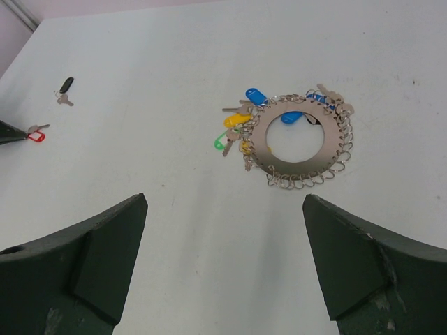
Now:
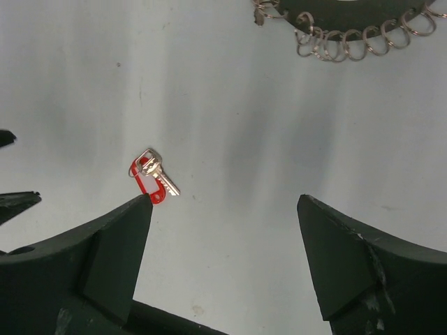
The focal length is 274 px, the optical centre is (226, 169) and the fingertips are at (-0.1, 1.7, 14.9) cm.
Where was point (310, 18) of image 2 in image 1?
[273, 168]
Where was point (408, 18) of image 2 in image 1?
[320, 171]
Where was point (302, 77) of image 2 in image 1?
[269, 196]
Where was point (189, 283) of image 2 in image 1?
out of view
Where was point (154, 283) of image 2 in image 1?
out of view
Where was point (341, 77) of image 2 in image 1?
[291, 197]
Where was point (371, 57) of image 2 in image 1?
[306, 187]
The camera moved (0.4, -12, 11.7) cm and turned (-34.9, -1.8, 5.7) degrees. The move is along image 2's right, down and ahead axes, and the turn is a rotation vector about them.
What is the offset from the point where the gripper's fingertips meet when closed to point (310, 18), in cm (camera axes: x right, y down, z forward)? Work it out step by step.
Match in image 1: (273, 168)
Lens distortion: too large to triangulate
Depth: about 19.8 cm
Right of the camera = (x - centre x) * depth / focal length = (310 - 226) * 19.8 / 274 = 6.1 cm
Down from the camera = (y - centre y) * depth / focal length = (18 - 169) * 19.8 / 274 = -10.9 cm
From the fingertips = (right, down, depth) - fingertips = (6.1, -10.9, 19.8) - (-0.1, 1.7, 14.9) = (6.2, -12.6, 4.9) cm
Would the fingertips close on that exact spot? no
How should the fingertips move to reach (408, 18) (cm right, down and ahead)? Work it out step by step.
Match in image 1: (320, 171)
Lens distortion: small
Corrected for the turn = (320, 171) rotated by (34.9, 1.8, -5.7) degrees = (343, -34)
Parallax in x = 343 - 408 = -65 px
Pixels from centre = 343 - 226 = 117 px
Depth = (focal length * move right - pixels from centre * move ahead) / parallax = (274 * 0.4 - 117 * 11.7) / (-65) = (109.6 - 1368.9) / (-65) = -1259.3 / (-65) = 19.4 cm
Right of the camera: about 13.0 cm
Down from the camera: about -10.8 cm
From the fingertips = (right, down, depth) - fingertips = (13.0, -10.8, 19.4) - (-0.1, 1.7, 14.9) = (13.1, -12.5, 4.5) cm
Would the fingertips close on that exact spot? no
